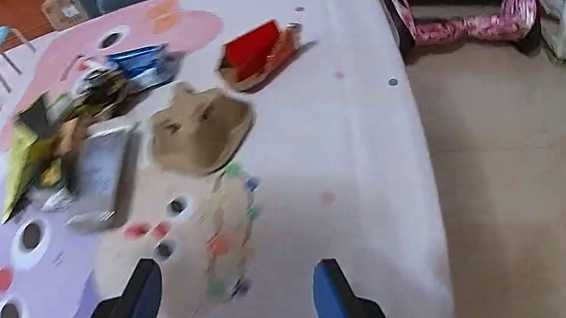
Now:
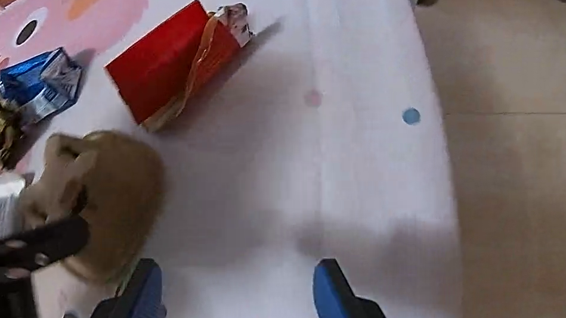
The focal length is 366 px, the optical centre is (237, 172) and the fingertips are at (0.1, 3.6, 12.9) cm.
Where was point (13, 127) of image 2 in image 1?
[124, 90]
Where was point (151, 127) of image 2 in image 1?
[239, 88]
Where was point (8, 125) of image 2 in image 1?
[123, 87]
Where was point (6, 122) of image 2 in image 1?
[122, 84]
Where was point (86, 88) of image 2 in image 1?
[181, 73]
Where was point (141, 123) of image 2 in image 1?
[232, 86]
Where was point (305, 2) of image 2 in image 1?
[332, 31]
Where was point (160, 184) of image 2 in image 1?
[247, 119]
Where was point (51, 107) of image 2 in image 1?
[156, 80]
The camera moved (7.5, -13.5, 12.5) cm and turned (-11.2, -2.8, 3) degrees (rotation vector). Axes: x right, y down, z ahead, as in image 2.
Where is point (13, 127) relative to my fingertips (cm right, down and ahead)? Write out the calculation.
Same point in image 1: (124, 90)
Lens distortion: too large to triangulate
Estimated depth ≈ 27.8 cm
Right of the camera ≈ -19.8 cm
Down from the camera ≈ -4.0 cm
Offset = (right, down, depth) - fingertips = (-19.8, -4.0, 27.8) - (0.1, 3.6, 12.9) = (-19.9, -7.6, 14.9) cm
Between the fingers? no
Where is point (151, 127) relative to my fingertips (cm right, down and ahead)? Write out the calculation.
Same point in image 1: (239, 88)
Lens distortion: small
Without the rotation = (239, 88) rotated by (11.2, 2.8, -3) degrees = (251, 7)
Disparity in y = 7 - 127 = -120 px
Pixels from centre = 7 - 172 = -165 px
Depth = (focal length × move down - pixels from centre × move ahead) / disparity = (366 × (-13.5) - (-165) × 12.5) / (-120) = (-4941 - (-2062.5)) / (-120) = -2878.5 / (-120) = 24.0 cm
Right of the camera ≈ -5.8 cm
Down from the camera ≈ -3.0 cm
Offset = (right, down, depth) - fingertips = (-5.8, -3.0, 24.0) - (0.1, 3.6, 12.9) = (-5.9, -6.6, 11.1) cm
Between the fingers? no
